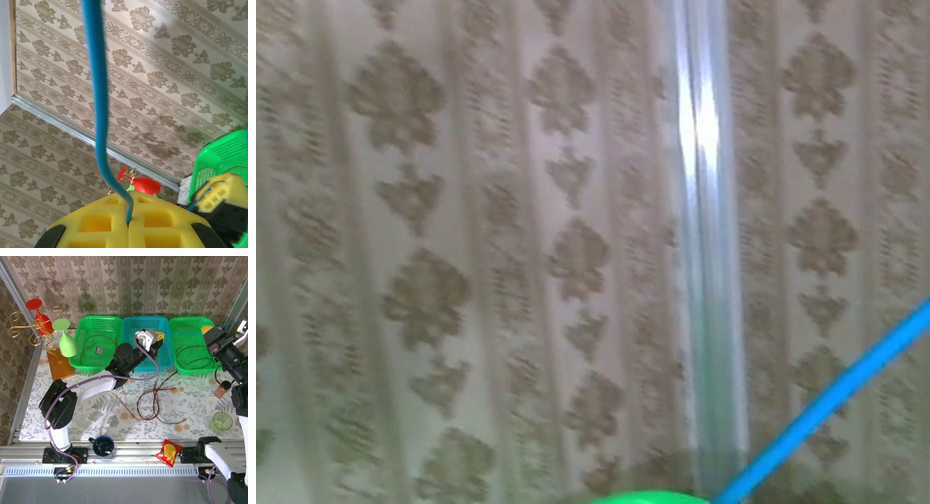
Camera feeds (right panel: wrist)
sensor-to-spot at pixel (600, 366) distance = 63 cm.
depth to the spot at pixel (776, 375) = 68 cm.
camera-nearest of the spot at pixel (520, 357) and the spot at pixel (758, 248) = The spot at pixel (520, 357).
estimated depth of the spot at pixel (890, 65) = 55 cm.
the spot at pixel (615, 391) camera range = 65 cm.
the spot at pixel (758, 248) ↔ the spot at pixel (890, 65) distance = 20 cm.
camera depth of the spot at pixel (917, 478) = 59 cm.
